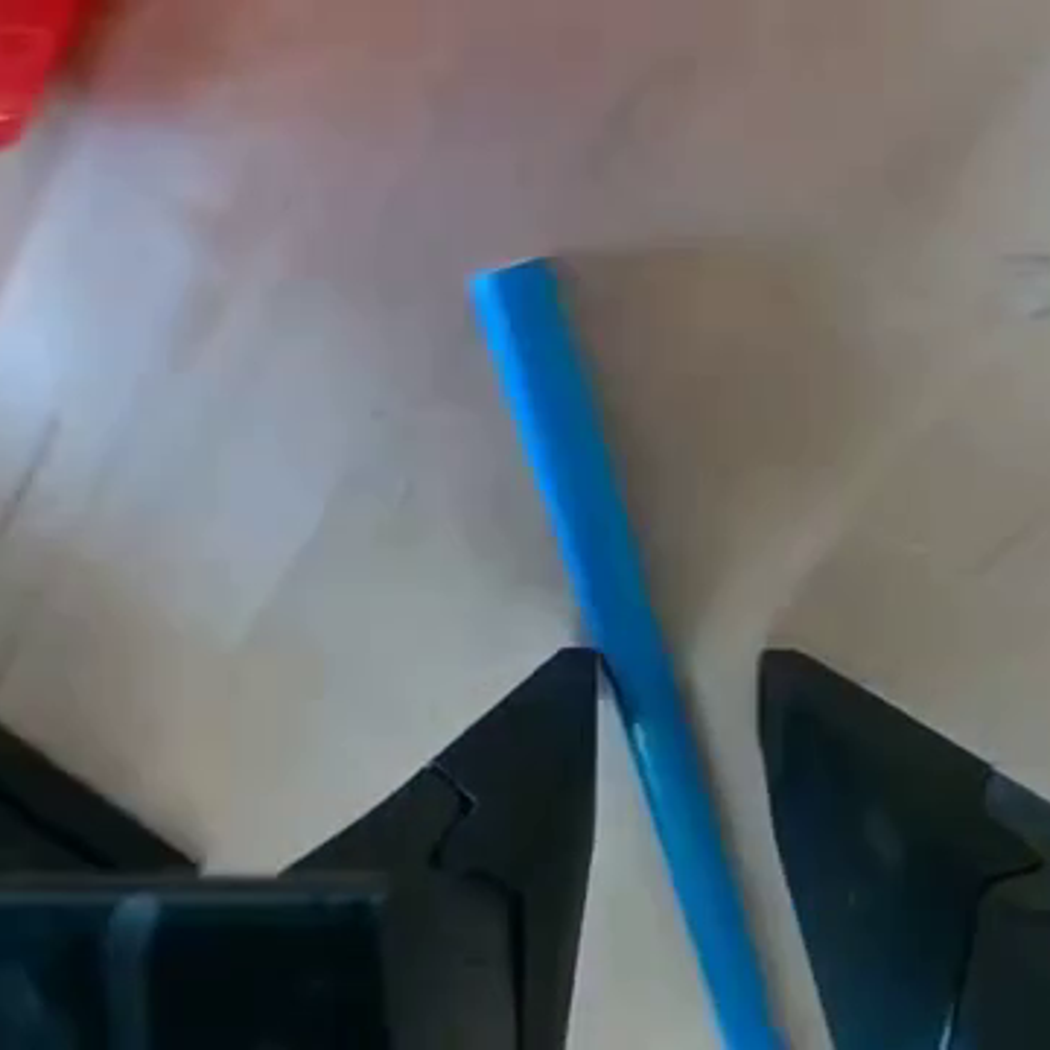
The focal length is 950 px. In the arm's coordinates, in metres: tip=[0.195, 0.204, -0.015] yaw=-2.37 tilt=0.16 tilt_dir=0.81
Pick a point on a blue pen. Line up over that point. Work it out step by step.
Blue pen: at (602, 596)
Going straight down, the gripper lands at: (697, 696)
Error right in the image ≈ -0.011 m
Error up in the image ≈ 0.013 m
Image right, in the arm's axes = (cos(yaw), sin(yaw)) = (cos(-2.37), sin(-2.37)) = (-0.717, -0.697)
Image up, in the arm's axes = (-sin(yaw), cos(yaw)) = (0.697, -0.717)
Move = error right × image right + error up × image up = -0.011 × (-0.717, -0.697) + 0.013 × (0.697, -0.717) = (0.017, -0.002) m
Goal = tip + move = (0.195, 0.204) + (0.017, -0.002) = (0.212, 0.202) m
Distance to move = √(0.017² + (-0.002)²) = 0.017 m
Lined up to begin with (within 0.02 m)? 0.017 < 0.02, so yes
